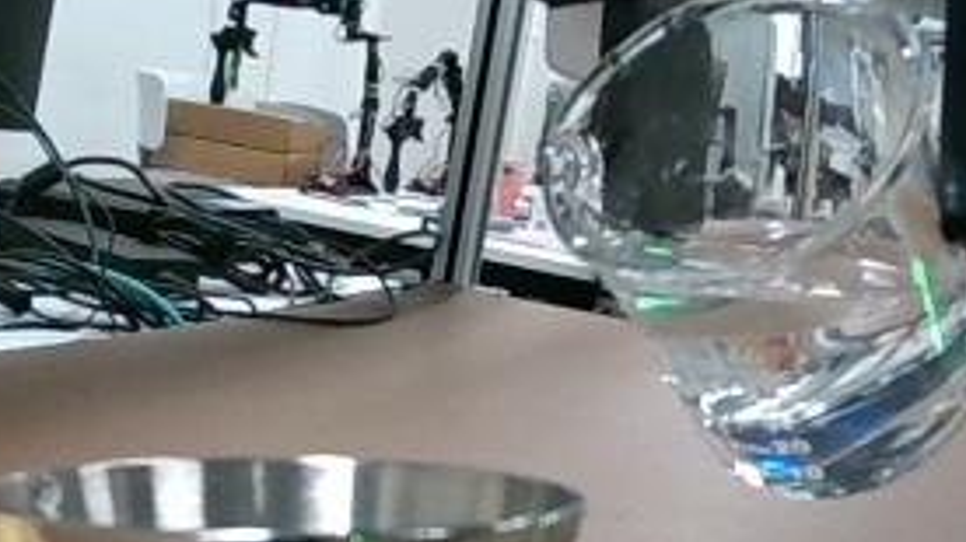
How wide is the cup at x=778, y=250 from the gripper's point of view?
It measures about 5.9 cm.

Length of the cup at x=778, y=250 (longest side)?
I make the cup at x=778, y=250 about 9.9 cm.

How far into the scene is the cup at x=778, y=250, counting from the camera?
Its depth is about 23.7 cm.

